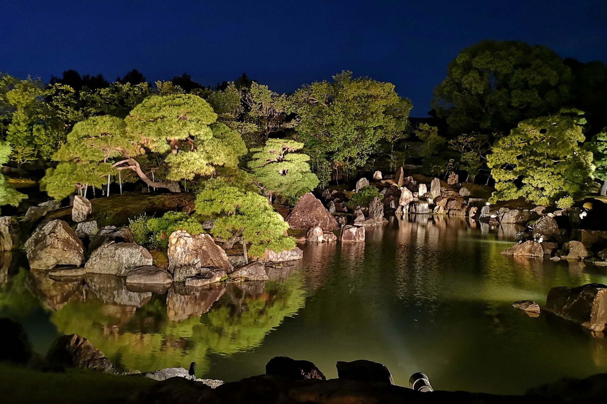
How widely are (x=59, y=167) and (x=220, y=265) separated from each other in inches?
422

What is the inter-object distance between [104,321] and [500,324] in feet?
34.7

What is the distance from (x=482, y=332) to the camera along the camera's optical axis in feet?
36.8

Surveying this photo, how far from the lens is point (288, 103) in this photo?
34.3m

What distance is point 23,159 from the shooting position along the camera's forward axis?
32.7 metres

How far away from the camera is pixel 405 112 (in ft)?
152

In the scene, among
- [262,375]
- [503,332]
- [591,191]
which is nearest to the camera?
[262,375]

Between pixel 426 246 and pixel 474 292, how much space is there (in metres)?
8.33

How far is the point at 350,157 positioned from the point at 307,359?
38898mm

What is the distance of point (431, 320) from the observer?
39.5 ft

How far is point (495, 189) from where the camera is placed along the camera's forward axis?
39.6m

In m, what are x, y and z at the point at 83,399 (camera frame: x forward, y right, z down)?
(5.42, -2.67, 2.40)

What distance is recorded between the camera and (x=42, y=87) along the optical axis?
116ft

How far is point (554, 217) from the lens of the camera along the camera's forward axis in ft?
96.0

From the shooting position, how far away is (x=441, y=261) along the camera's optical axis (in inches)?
765

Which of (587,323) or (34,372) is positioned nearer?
(34,372)

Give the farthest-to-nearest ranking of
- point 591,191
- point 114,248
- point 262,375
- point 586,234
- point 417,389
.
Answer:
point 591,191
point 586,234
point 114,248
point 417,389
point 262,375

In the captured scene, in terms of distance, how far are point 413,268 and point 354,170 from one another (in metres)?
28.2

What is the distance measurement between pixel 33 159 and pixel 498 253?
32.0 m

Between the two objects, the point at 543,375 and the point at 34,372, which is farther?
the point at 543,375

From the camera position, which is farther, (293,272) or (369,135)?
(369,135)

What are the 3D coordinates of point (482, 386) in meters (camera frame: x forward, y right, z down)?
(8.54, 3.50, 3.61)

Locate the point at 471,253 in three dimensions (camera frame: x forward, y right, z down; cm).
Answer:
(2126, 819, 252)
